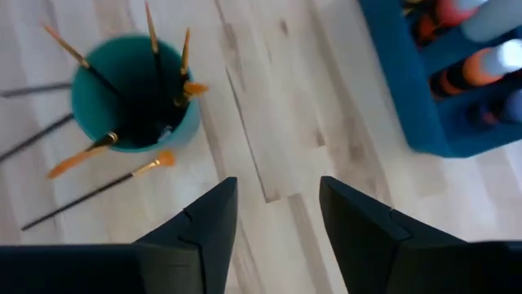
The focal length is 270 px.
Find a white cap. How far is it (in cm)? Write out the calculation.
Location: (502, 58)
Edge pixels: (499, 45), (508, 72)
Apparent span = sqrt((508 - 499)^2 + (72 - 45)^2) = 28 px
Physical span ≈ 2.5 cm
Distance = focal length * physical span / apparent span = 270 * 2.5 / 28 = 24.1 cm
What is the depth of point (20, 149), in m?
0.291
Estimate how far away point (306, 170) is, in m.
0.312
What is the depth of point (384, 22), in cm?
29.3
